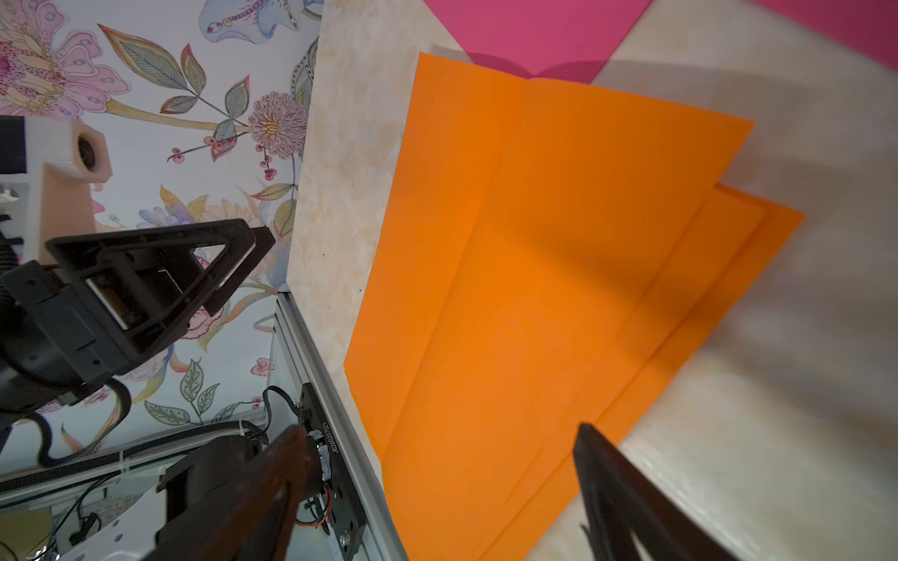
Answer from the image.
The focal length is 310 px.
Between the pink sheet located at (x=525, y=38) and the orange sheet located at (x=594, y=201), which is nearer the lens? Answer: The orange sheet
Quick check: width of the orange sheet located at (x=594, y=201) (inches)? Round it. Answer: About 4 inches
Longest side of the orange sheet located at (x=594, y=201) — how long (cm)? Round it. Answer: About 31 centimeters
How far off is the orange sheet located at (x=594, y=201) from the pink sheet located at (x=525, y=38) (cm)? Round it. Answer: About 10 centimeters
